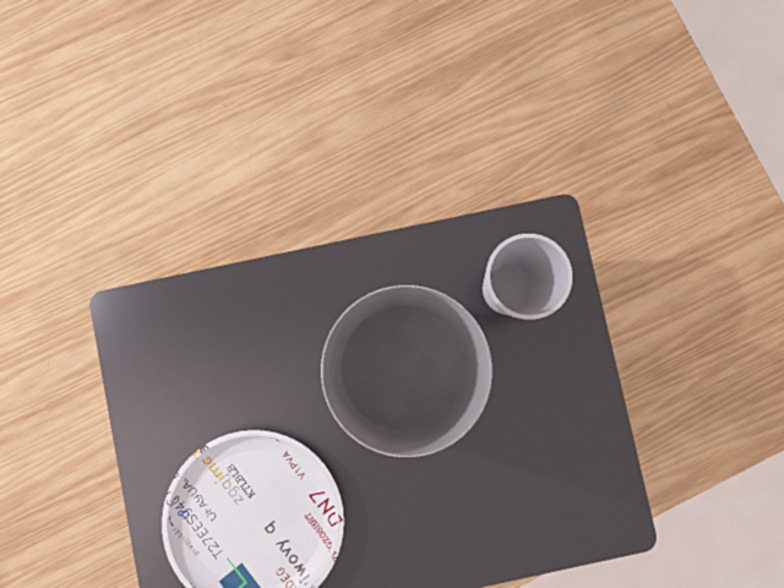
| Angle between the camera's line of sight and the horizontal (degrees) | 85° |
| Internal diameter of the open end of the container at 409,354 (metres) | 0.11 m |
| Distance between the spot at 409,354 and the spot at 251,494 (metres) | 0.19 m |
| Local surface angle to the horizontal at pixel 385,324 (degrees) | 0° |
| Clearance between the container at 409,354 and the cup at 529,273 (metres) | 0.03 m |
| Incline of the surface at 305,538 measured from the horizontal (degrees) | 0° |
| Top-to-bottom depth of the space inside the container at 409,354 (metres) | 0.17 m |
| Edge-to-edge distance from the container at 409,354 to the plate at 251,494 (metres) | 0.05 m |
